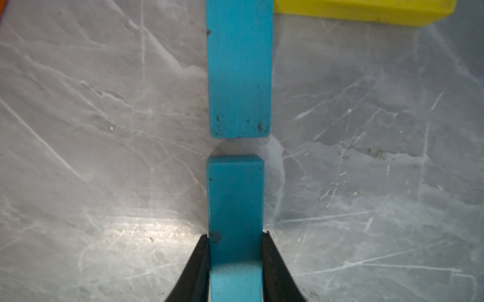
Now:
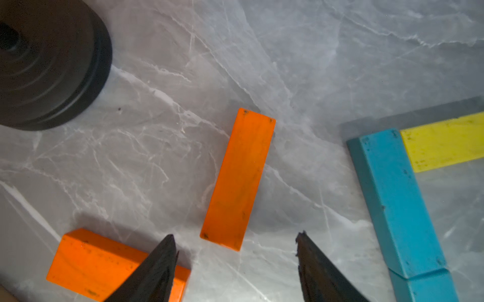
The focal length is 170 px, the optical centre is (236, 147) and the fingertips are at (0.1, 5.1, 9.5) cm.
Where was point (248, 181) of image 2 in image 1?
out of view
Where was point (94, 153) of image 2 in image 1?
out of view
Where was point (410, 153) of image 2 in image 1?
out of view
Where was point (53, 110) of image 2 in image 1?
out of view
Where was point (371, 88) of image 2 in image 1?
out of view
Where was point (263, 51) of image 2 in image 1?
out of view
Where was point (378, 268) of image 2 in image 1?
[200, 133]
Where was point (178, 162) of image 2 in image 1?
out of view
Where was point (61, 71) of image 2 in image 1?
out of view
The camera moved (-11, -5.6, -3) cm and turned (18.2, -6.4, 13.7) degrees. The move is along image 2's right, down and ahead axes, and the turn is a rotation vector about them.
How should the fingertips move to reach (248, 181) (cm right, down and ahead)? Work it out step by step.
In image 1: out of view, so can't triangulate
Depth by eye ~ 11.9 cm
Right of the camera ~ 0.8 cm
Down from the camera ~ 2.2 cm
Offset = (right, down, depth) - fingertips = (0.8, 2.2, 11.9) - (0.1, 5.1, 9.5) = (0.7, -2.9, 2.4) cm
Between the fingers? no
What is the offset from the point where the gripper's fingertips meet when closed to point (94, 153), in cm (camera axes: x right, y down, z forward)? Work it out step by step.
In image 1: out of view, so can't triangulate
Depth by eye ~ 13.6 cm
Right of the camera = (x - centre x) * depth / focal length = (94 - 236) * 13.6 / 170 = -11.4 cm
Down from the camera = (y - centre y) * depth / focal length = (153 - 147) * 13.6 / 170 = 0.5 cm
Offset = (right, down, depth) - fingertips = (-11.4, 0.5, 13.6) - (0.1, 5.1, 9.5) = (-11.5, -4.6, 4.1) cm
Between the fingers? no
